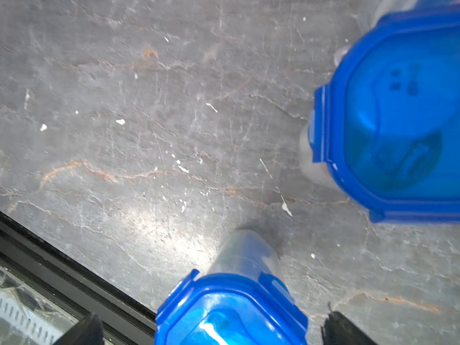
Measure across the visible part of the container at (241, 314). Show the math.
Actual size ≈ 8.0 cm
Opposite edges: (156, 316), (304, 314)
Size in pixels = √((304 - 156)² + (316 - 314)²) = 148 px
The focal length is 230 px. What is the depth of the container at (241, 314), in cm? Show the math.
Depth = focal length · actual size / size in pixels = 230 · 8.0 / 148 = 12.4 cm
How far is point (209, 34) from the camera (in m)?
0.256
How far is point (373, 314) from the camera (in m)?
0.242
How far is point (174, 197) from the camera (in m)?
0.279
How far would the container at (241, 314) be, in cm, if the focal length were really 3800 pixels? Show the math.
Depth = focal length · actual size / size in pixels = 3800 · 8.0 / 148 = 205.4 cm
